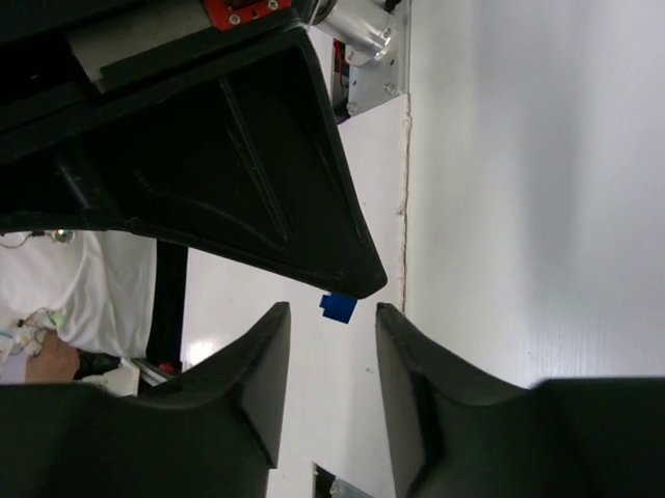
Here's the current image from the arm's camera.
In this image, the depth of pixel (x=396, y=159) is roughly 0.424 m.
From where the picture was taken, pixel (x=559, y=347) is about 0.285 m away.
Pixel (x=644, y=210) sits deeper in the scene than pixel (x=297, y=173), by 0.141 m.
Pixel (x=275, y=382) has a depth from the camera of 0.112 m.
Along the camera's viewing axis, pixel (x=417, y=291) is 0.390 m out.
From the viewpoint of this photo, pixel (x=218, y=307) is 0.728 m away.
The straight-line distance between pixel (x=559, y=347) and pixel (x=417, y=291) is 0.136 m.
